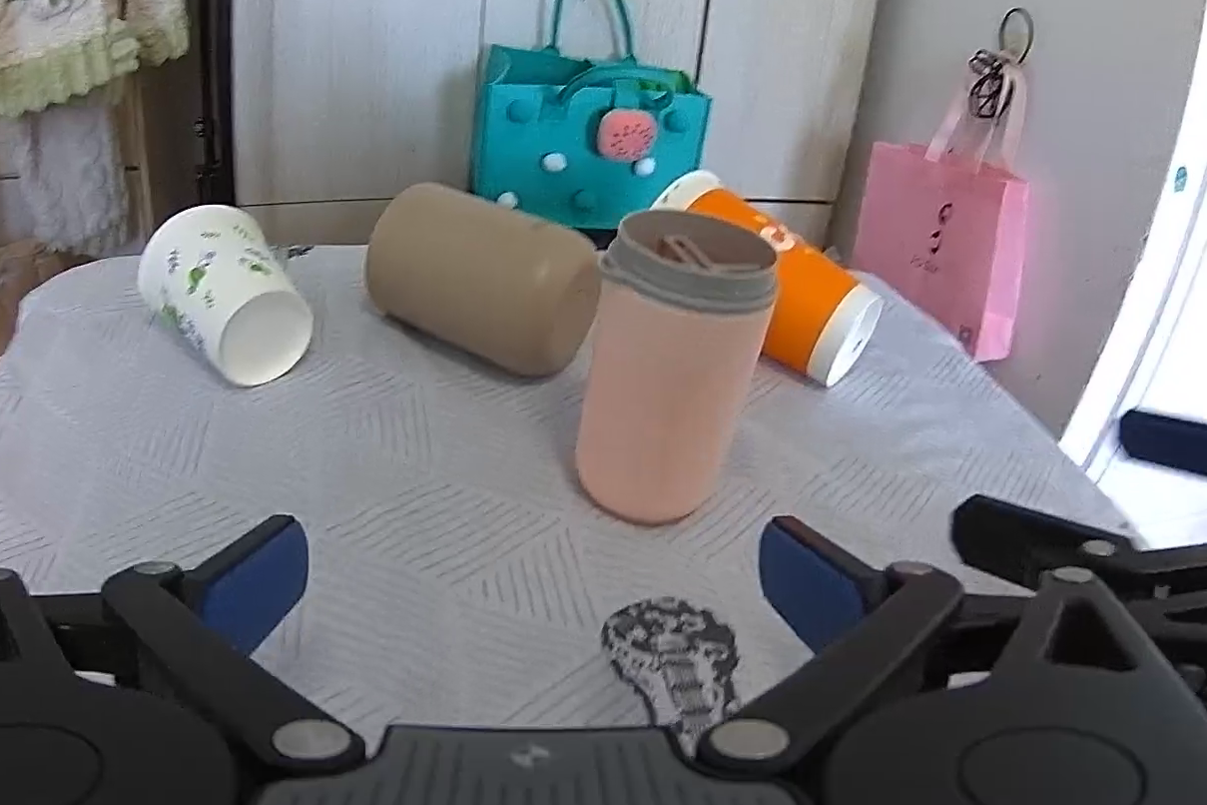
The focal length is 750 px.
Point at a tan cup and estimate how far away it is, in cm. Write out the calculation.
Position in the image: (507, 285)
Endpoints: (455, 344), (509, 210)
Size in pixels = √((509 − 455)² + (344 − 210)²) = 144 px
Physical size ≈ 7.0 cm
Depth = focal length × physical size ÷ size in pixels = 750 × 7.0 ÷ 144 = 36.5 cm
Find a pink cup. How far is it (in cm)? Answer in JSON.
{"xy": [691, 285], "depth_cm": 23.2}
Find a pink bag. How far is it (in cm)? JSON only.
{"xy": [940, 231], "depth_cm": 95.3}
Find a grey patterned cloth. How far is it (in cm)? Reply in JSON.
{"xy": [468, 578], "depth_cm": 25.6}
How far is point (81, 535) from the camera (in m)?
0.243
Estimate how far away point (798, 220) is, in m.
1.299
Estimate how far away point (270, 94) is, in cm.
94.8
